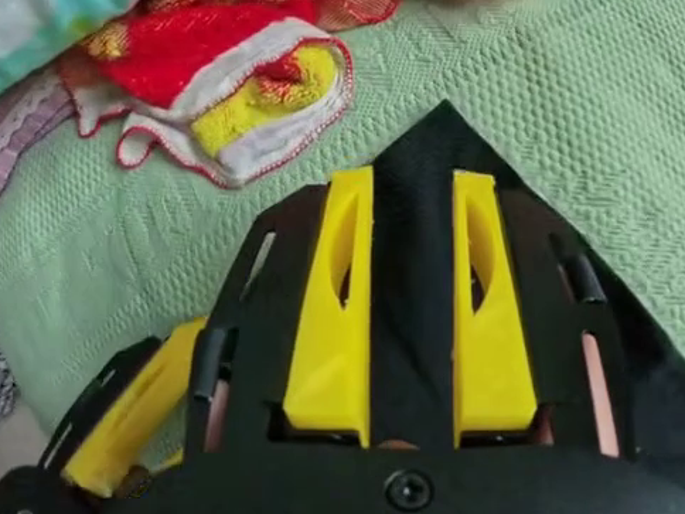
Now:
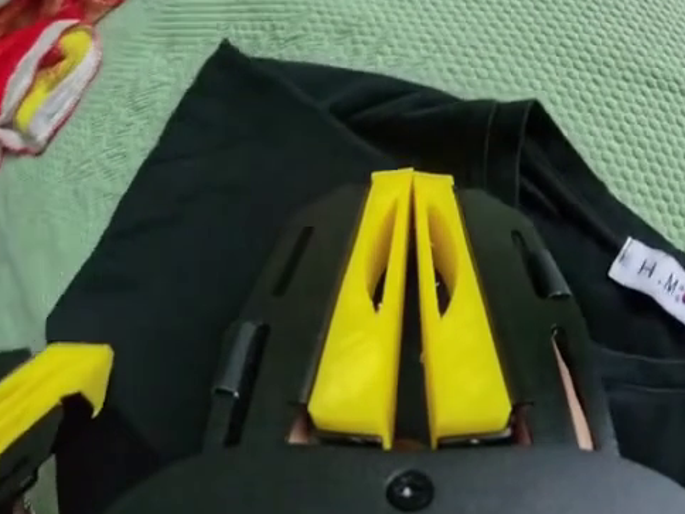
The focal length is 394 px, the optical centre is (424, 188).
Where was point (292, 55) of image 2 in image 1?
[598, 219]
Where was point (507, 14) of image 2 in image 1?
out of view
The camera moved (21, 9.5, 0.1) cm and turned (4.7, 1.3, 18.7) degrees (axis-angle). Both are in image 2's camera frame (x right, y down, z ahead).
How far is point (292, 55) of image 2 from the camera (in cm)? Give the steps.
Match in image 1: (598, 219)
Lens distortion: too large to triangulate
Depth by eye ≈ 25.6 cm
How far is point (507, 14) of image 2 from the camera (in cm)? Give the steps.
Match in image 1: out of view, so can't triangulate
Depth by eye ≈ 25.2 cm
